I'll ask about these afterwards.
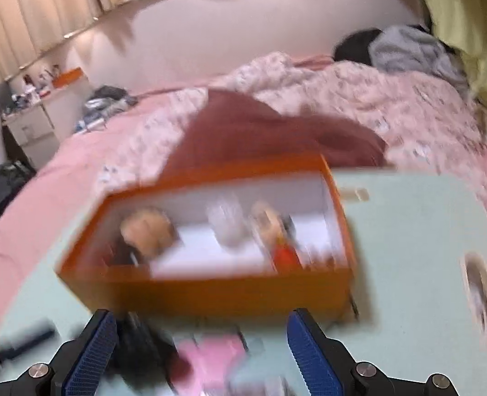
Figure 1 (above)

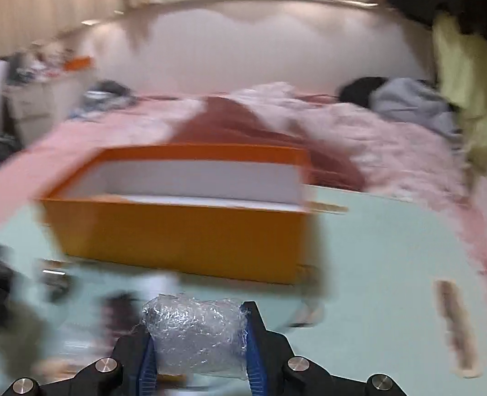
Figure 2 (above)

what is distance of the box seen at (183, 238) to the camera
20.3cm

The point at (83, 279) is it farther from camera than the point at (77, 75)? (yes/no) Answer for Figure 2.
no

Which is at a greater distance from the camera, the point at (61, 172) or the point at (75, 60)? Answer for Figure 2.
the point at (75, 60)

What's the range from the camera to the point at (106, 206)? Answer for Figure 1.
28.9cm

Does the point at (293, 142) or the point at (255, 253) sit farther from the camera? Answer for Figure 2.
the point at (293, 142)

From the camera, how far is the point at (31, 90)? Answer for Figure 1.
110.4cm

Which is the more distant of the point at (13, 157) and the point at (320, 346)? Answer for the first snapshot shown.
the point at (13, 157)

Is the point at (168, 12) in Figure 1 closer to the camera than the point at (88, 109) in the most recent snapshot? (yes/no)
yes

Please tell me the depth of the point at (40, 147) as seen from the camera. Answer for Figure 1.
127.3cm

